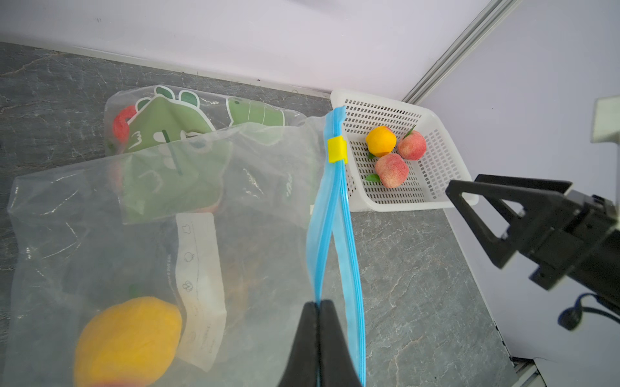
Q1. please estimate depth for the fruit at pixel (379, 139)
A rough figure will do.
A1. around 52 centimeters

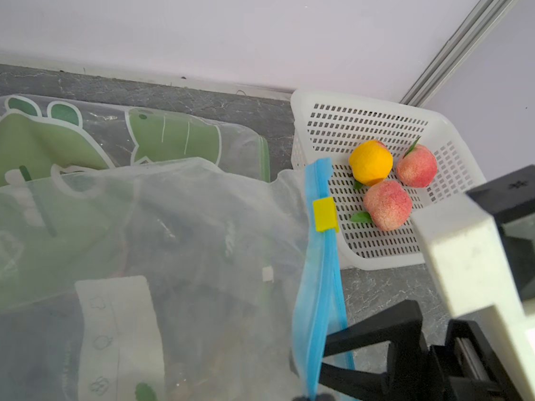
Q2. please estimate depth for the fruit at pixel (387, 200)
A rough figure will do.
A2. around 48 centimeters

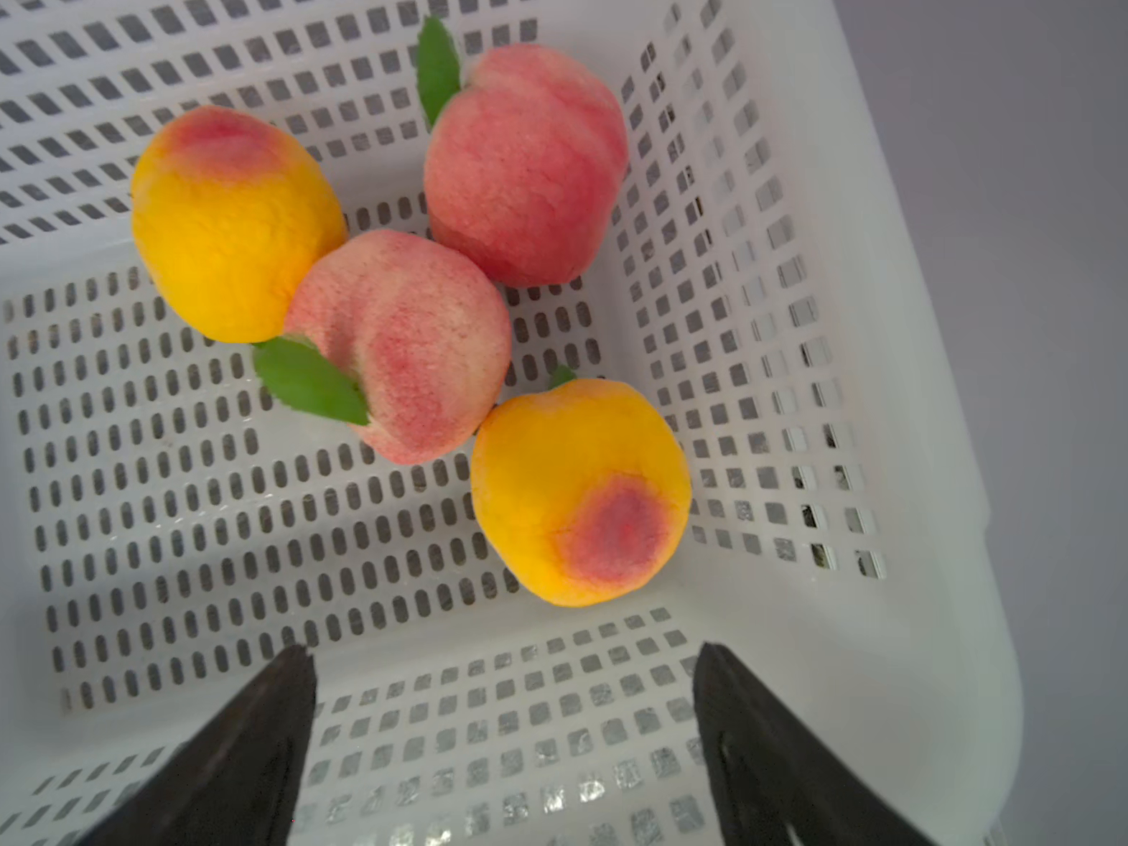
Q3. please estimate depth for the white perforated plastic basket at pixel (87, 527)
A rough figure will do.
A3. around 21 centimeters

